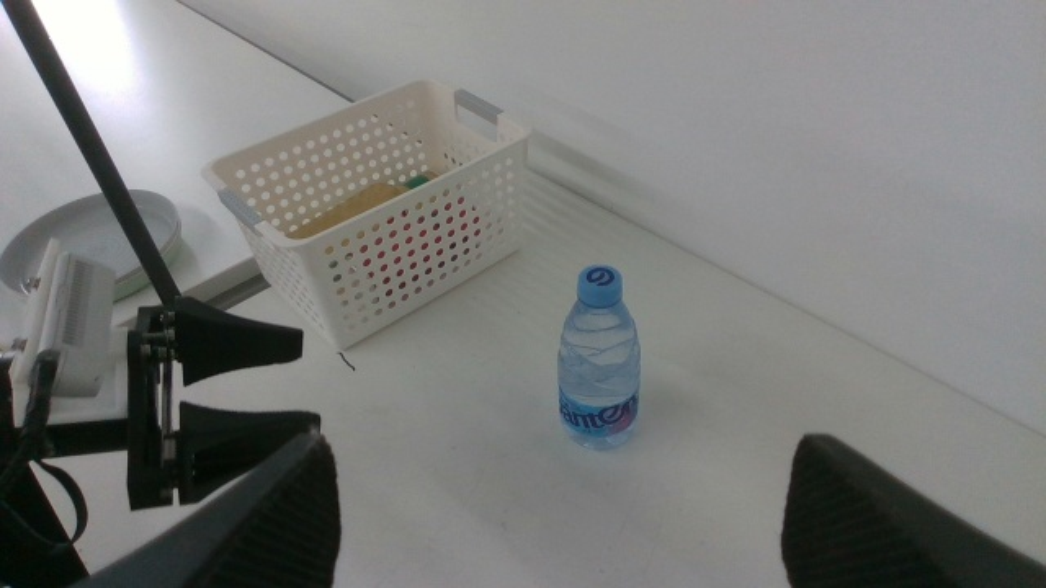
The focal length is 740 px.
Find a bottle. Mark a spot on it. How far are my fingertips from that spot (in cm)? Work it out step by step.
Where the fingertips would meet: pixel (564, 491), depth ≈ 11.9 cm
Bottle: pixel (600, 360), depth ≈ 52.8 cm
Forward = object depth − fingertip depth = 52.8 − 11.9 = 40.9 cm
Right of the fingertips ≈ 4.9 cm
Down from the fingertips ≈ 1.5 cm
Total distance = √(forward² + right² + down²) = √(40.9² + 4.9² + 1.5²) = 41.2 cm
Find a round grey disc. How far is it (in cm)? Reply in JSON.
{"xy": [90, 237], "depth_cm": 79.8}
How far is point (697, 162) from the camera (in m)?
0.730
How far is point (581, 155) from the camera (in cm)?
85.1
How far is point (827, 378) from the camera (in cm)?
66.2
